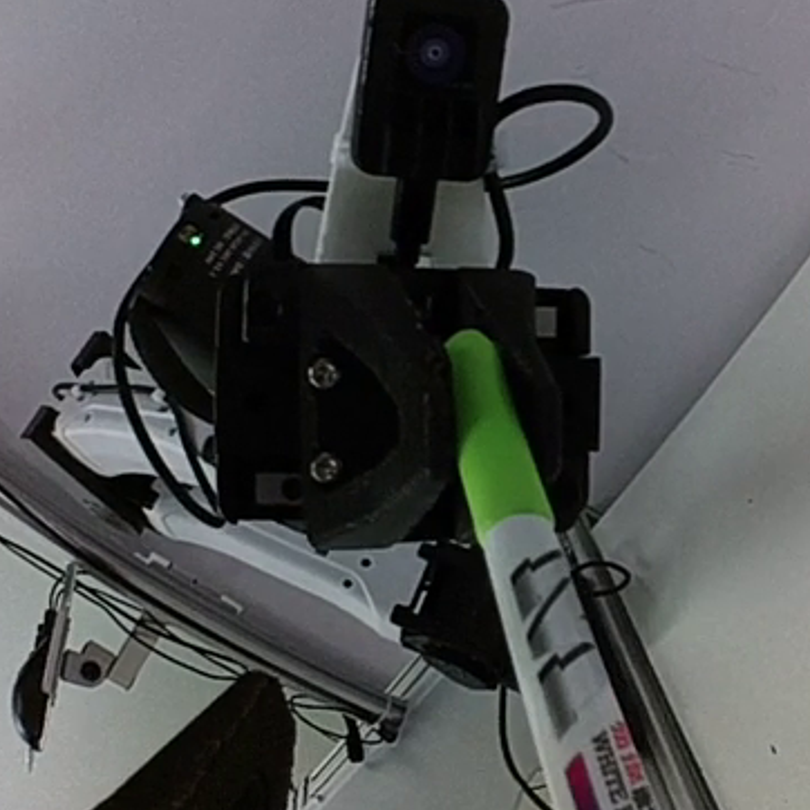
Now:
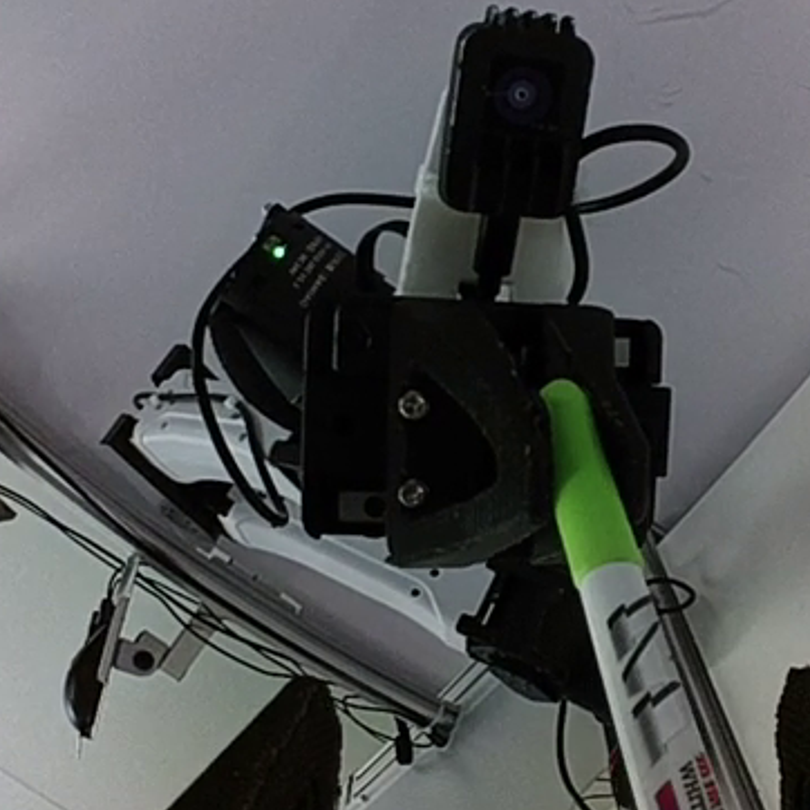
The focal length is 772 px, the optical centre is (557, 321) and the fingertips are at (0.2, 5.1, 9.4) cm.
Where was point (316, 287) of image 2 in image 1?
[233, 274]
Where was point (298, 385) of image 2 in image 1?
[213, 368]
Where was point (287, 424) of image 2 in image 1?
[208, 416]
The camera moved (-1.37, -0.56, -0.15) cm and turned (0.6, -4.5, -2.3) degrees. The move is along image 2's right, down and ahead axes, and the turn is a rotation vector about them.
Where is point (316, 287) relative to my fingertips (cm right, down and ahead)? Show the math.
Match in image 1: (233, 274)
Lens distortion: too large to triangulate
Depth ≈ 26.5 cm
Right of the camera ≈ -8.6 cm
Down from the camera ≈ -1.2 cm
From the fingertips = (right, down, depth) - fingertips = (-8.6, -1.2, 26.5) - (0.2, 5.1, 9.4) = (-8.8, -6.3, 17.1) cm
Between the fingers? no
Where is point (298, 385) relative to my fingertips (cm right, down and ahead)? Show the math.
Match in image 1: (213, 368)
Lens distortion: too large to triangulate
Depth ≈ 26.6 cm
Right of the camera ≈ -9.3 cm
Down from the camera ≈ 2.3 cm
From the fingertips = (right, down, depth) - fingertips = (-9.3, 2.3, 26.6) - (0.2, 5.1, 9.4) = (-9.5, -2.8, 17.2) cm
Between the fingers? no
